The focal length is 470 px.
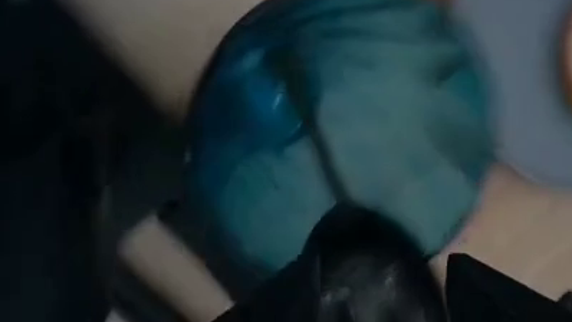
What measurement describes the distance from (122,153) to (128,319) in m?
0.10

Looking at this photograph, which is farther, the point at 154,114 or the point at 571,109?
the point at 571,109

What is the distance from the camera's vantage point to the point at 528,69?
0.30 m

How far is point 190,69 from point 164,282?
0.424 feet

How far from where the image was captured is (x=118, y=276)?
0.909ft

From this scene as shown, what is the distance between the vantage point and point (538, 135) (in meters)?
0.32

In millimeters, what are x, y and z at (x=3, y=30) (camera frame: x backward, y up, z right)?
(-223, 56, -121)

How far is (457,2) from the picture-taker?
10.68 inches

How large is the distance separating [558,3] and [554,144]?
97 mm

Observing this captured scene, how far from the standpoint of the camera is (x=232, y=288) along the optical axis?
273mm

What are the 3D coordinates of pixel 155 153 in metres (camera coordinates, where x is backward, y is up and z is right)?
(-0.246, 0.004, -0.064)

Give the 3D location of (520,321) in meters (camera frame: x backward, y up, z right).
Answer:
(-0.065, -0.024, 0.036)

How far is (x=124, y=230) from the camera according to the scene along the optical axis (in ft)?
0.82

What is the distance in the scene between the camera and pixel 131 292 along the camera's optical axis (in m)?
0.28

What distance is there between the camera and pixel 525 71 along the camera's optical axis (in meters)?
0.30

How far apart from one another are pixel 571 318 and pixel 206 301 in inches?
10.33

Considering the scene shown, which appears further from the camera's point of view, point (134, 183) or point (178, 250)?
point (178, 250)

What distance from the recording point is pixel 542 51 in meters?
0.30

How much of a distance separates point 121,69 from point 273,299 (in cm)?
19.1
